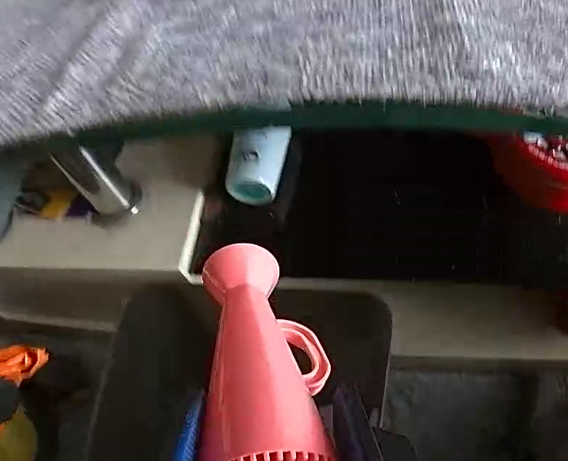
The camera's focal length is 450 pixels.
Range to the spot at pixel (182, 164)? 15.1 inches.
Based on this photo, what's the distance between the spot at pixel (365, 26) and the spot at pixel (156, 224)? 9.4 inches.
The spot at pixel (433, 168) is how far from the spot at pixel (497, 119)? 8.2 inches.
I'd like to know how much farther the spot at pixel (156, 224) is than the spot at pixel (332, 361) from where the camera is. 3.7 inches.
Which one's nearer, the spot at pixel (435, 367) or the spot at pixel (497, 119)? The spot at pixel (497, 119).
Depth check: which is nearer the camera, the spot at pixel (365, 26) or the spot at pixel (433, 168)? The spot at pixel (365, 26).
